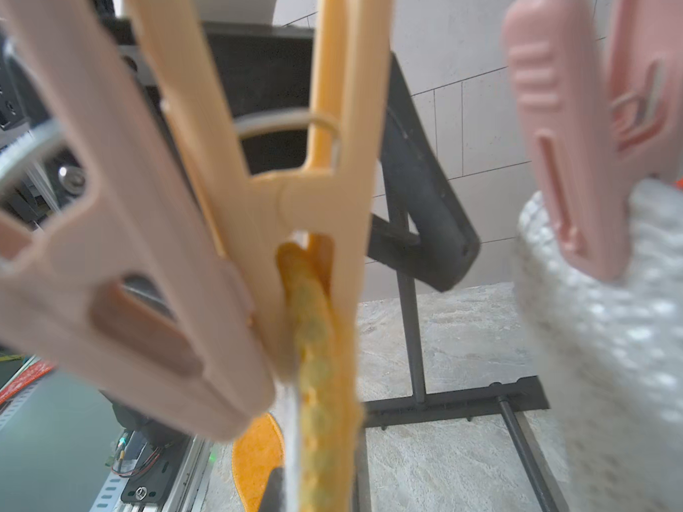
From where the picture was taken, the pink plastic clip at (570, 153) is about 7.8 centimetres away.
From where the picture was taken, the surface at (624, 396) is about 8.5 centimetres away.
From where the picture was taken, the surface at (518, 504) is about 35.0 centimetres away.
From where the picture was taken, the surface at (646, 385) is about 7.9 centimetres away.
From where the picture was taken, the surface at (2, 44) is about 16.1 centimetres away.
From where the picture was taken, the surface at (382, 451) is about 41.8 centimetres away.
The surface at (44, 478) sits 46.1 centimetres from the camera.
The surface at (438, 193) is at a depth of 10.9 centimetres.
